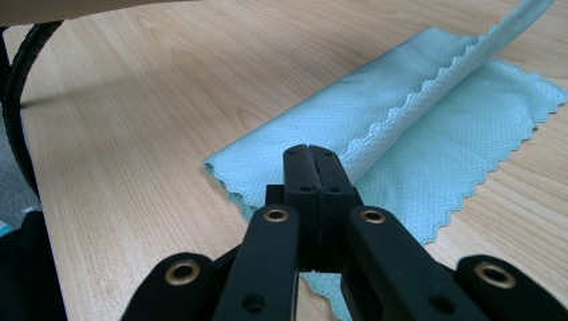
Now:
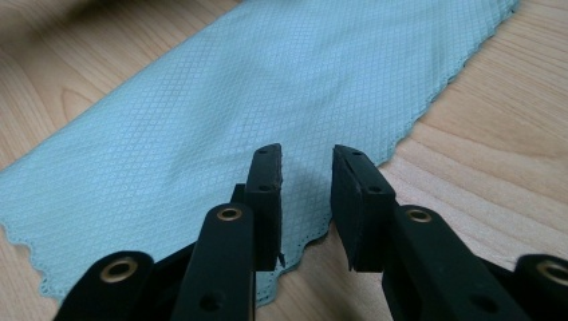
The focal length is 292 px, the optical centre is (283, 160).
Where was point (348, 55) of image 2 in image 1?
[449, 111]
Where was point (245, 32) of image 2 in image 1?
[369, 85]
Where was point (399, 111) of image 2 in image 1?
[492, 152]
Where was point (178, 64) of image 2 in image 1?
[324, 99]
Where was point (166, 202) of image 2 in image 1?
hidden
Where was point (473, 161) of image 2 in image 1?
[552, 191]
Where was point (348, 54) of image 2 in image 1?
[449, 110]
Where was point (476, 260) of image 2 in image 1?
on the gripper
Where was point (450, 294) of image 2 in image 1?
on the gripper
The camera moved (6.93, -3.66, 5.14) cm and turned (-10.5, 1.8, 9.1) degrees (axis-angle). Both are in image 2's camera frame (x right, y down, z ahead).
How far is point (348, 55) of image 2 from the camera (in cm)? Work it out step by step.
In image 1: (449, 111)
Lens distortion: small
Corrected for the turn = (449, 111) rotated by (10.5, -1.8, -9.1) degrees = (432, 29)
Shift in x = 432 − 348 = 84 px
Pixels from centre = 432 − 283 = 149 px
Depth = (focal length × move right − pixels from centre × move ahead) / shift = (292 × 6.93 − 149 × 5.14) / 84 = (2023.56 − 765.86) / 84 = 1257.7 / 84 = 15.0 cm
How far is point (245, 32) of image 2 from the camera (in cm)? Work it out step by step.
In image 1: (369, 85)
Lens distortion: small
Corrected for the turn = (369, 85) rotated by (10.5, -1.8, -9.1) degrees = (347, 12)
Shift in x = 347 − 245 = 102 px
Pixels from centre = 347 − 283 = 64 px
Depth = (focal length × move right − pixels from centre × move ahead) / shift = (292 × 6.93 − 64 × 5.14) / 102 = (2023.56 − 328.96) / 102 = 1694.6 / 102 = 16.6 cm
